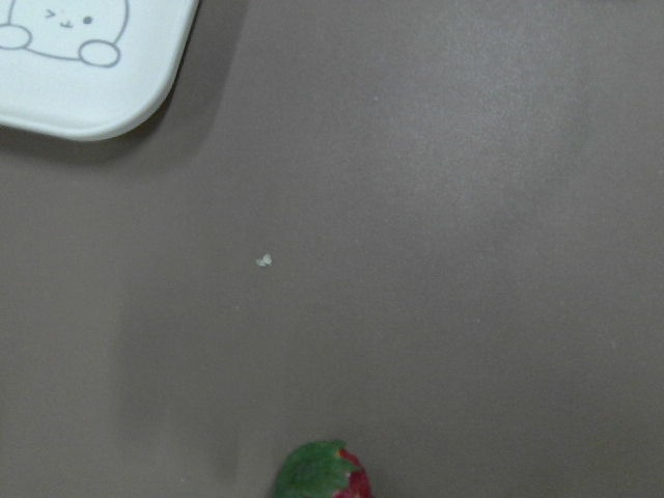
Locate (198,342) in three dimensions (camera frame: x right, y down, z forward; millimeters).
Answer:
(-51, 36, 182)

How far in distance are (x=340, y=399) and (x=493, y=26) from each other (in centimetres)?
16.5

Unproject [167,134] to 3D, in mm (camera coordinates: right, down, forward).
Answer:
(-68, -47, 198)

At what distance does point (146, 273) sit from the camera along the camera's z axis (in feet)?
0.616

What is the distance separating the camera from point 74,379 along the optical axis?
18.1 cm

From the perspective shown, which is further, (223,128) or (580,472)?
(223,128)

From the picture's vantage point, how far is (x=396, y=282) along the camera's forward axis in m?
0.184

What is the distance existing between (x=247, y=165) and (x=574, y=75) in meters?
0.139

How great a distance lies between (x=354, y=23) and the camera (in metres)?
0.205

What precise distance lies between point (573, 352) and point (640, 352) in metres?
0.025

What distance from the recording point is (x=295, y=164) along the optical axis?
0.636ft

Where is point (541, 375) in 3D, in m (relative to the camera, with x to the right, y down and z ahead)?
(0.076, 0.047, 0.176)

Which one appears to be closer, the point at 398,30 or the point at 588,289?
the point at 588,289

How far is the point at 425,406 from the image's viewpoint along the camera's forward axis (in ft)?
0.574

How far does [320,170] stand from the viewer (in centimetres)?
19.3

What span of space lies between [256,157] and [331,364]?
0.087 metres

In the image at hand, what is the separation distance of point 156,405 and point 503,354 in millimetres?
130

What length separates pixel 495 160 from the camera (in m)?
0.191

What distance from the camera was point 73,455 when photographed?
0.577 ft

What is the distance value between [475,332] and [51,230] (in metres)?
0.171

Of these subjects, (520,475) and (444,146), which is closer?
(520,475)
